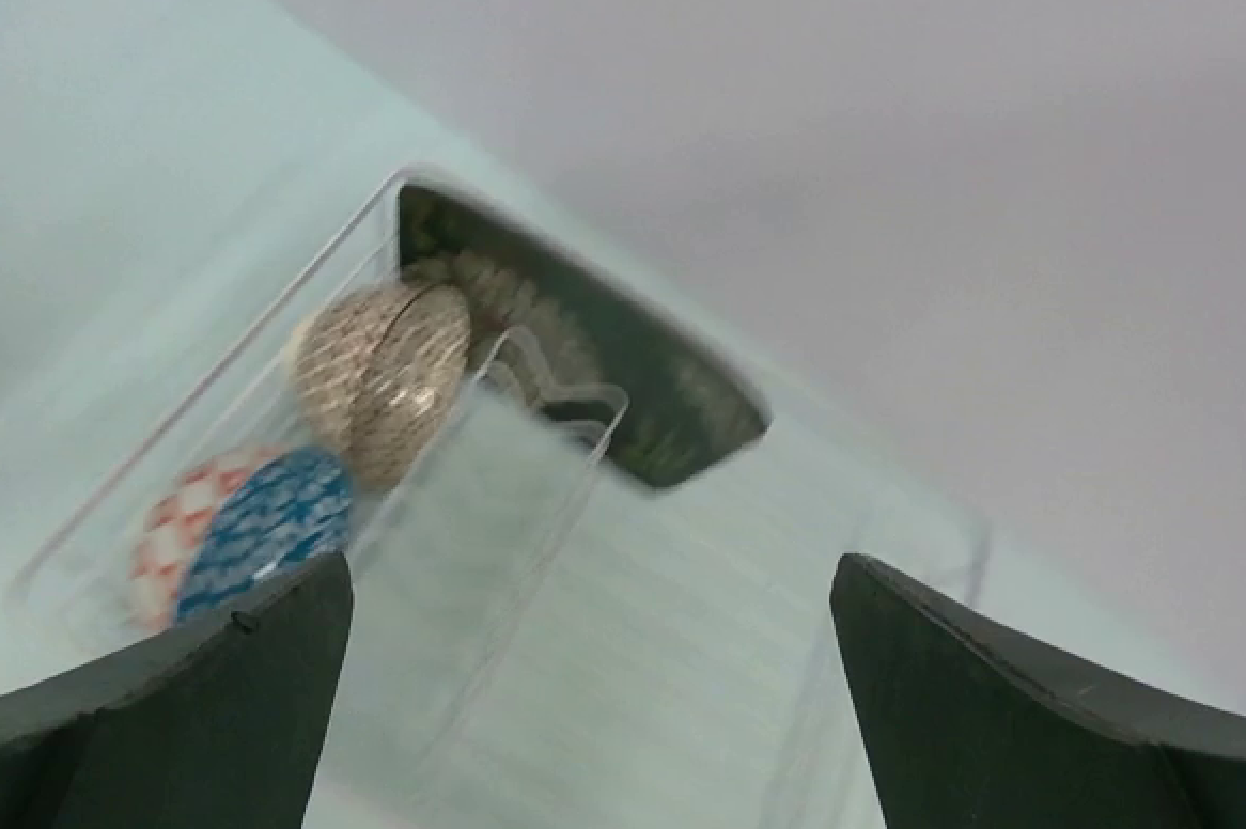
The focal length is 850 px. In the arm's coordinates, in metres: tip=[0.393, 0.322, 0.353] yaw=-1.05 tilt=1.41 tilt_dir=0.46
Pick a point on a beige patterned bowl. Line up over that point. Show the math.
Beige patterned bowl: at (385, 381)
Spot straight below the gripper: (343, 794)
Error right in the picture ≈ -0.016 m (measured parallel to the ground, though from here the point appears right of the landing spot)
Error up in the picture ≈ 0.191 m
Picture right, in the arm's axes = (cos(yaw), sin(yaw)) = (cos(-1.05), sin(-1.05)) = (0.498, -0.867)
Picture up, in the arm's axes = (-sin(yaw), cos(yaw)) = (0.867, 0.498)
Move = error right × picture right + error up × picture up = -0.016 × (0.498, -0.867) + 0.191 × (0.867, 0.498) = (0.158, 0.109) m
New position = tip + move = (0.393, 0.322) + (0.158, 0.109) = (0.551, 0.431) m
Distance to move = √(0.158² + 0.109²) = 0.192 m
Lined up before the move (within 0.02 m)? 0.192 ≥ 0.02, so no
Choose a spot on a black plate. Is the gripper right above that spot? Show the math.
Black plate: at (631, 377)
Spot straight below the gripper: (343, 794)
Error right in the picture ≈ 0.093 m
Error up in the picture ≈ 0.177 m
Picture right, in the arm's axes = (cos(yaw), sin(yaw)) = (cos(-1.05), sin(-1.05)) = (0.498, -0.867)
Picture up, in the arm's axes = (-sin(yaw), cos(yaw)) = (0.867, 0.498)
Move = error right × picture right + error up × picture up = 0.093 × (0.498, -0.867) + 0.177 × (0.867, 0.498) = (0.200, 0.008) m
New position = tip + move = (0.393, 0.322) + (0.200, 0.008) = (0.593, 0.330) m
Distance to move = √(0.200² + 0.008²) = 0.200 m
Lined up (within 0.02 m)? 0.200 ≥ 0.02, so no
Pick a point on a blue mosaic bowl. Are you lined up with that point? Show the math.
Blue mosaic bowl: at (263, 530)
Spot straight below the gripper: (343, 794)
Error right in the picture ≈ -0.059 m
Error up in the picture ≈ 0.094 m
Picture right, in the arm's axes = (cos(yaw), sin(yaw)) = (cos(-1.05), sin(-1.05)) = (0.498, -0.867)
Picture up, in the arm's axes = (-sin(yaw), cos(yaw)) = (0.867, 0.498)
Move = error right × picture right + error up × picture up = -0.059 × (0.498, -0.867) + 0.094 × (0.867, 0.498) = (0.052, 0.098) m
New position = tip + move = (0.393, 0.322) + (0.052, 0.098) = (0.445, 0.420) m
Distance to move = √(0.052² + 0.098²) = 0.111 m
Lined up (within 0.02 m)? 0.111 ≥ 0.02, so no
